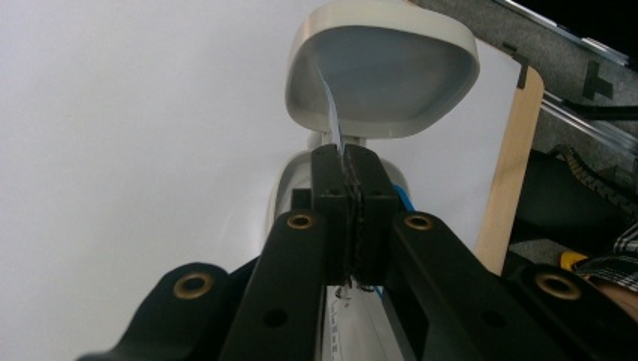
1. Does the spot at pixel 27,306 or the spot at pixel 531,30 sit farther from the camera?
spot at pixel 531,30
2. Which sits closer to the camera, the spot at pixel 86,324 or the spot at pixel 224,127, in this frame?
spot at pixel 86,324
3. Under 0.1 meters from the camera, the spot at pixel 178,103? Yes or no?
No.
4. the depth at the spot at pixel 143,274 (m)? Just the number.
0.233
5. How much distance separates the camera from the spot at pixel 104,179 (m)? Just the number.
0.245
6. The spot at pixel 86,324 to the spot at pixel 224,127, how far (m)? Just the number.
0.171
